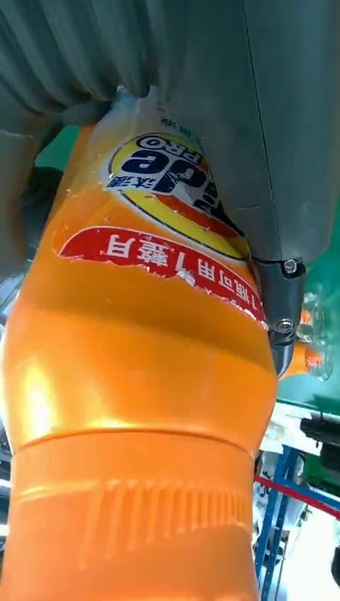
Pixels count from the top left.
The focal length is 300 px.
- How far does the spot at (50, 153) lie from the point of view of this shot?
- 35.7 cm
